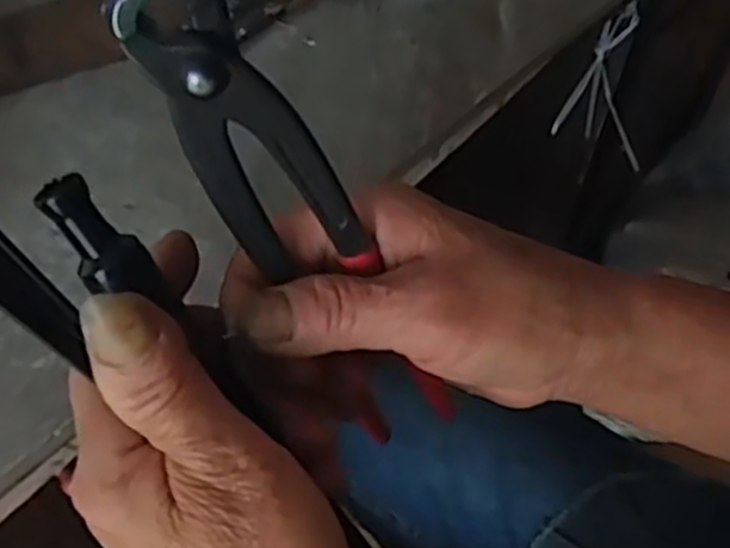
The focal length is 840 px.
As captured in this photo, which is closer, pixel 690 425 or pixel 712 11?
pixel 690 425

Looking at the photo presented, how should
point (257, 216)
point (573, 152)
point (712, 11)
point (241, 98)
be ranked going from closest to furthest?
point (241, 98) → point (257, 216) → point (712, 11) → point (573, 152)

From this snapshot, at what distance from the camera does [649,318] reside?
0.268 meters

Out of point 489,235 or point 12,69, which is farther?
point 12,69

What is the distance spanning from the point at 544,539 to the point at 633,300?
0.279m

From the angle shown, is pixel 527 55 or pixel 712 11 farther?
pixel 712 11

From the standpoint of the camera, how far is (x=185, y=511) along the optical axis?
21.3cm

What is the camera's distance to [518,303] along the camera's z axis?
0.810 feet

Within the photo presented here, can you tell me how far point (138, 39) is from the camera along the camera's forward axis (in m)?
0.195

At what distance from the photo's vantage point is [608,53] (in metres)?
0.856

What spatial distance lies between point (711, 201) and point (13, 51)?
843mm

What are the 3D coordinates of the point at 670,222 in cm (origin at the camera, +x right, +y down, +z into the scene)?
(37.8, -6.3, 102.7)

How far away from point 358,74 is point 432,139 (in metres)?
0.064

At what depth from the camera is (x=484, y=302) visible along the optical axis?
24.3 cm

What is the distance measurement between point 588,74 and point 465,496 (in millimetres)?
486

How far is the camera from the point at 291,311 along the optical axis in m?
0.250

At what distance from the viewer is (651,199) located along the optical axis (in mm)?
1131

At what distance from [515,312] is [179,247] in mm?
109

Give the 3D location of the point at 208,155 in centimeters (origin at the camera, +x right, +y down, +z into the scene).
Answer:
(-4.2, -3.2, 23.0)

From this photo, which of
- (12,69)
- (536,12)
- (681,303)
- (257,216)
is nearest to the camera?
(257,216)

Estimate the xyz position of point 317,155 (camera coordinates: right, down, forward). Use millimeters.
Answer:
(-13, -32, 232)

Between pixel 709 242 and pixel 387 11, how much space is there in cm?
60.5

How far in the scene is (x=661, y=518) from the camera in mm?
492
